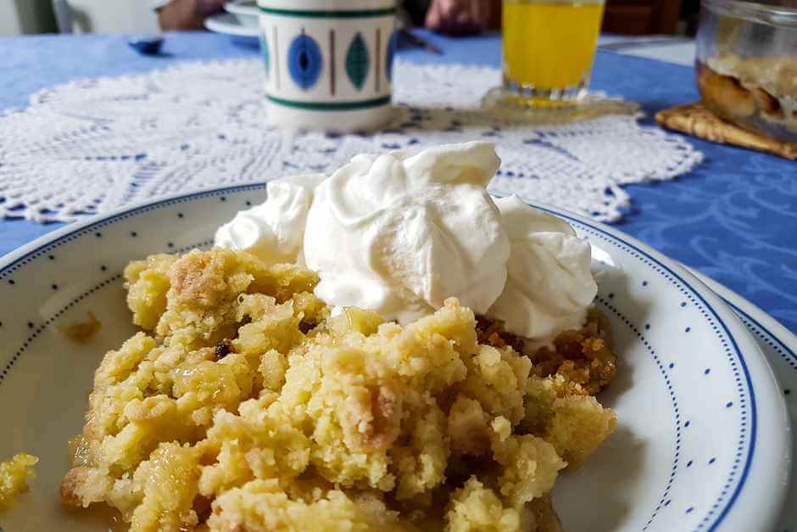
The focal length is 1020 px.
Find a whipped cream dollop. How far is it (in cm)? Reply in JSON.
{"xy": [422, 240], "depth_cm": 22.7}
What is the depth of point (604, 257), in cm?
24.9
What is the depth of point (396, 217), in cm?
23.1
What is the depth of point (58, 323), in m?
0.232
